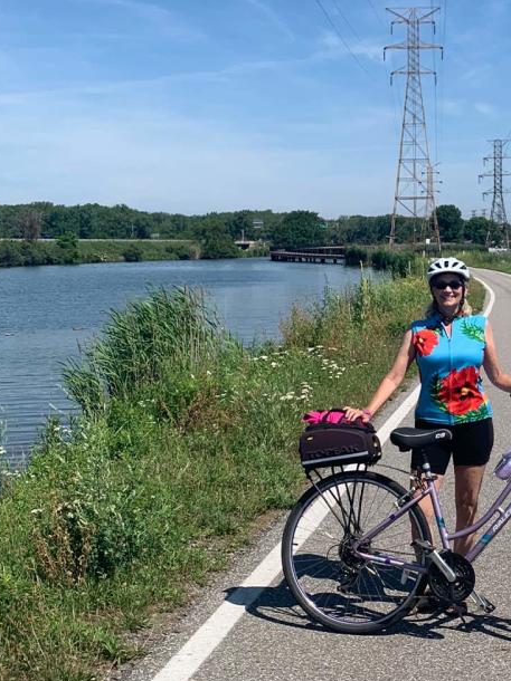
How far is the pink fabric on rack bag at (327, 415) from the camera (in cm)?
512.5
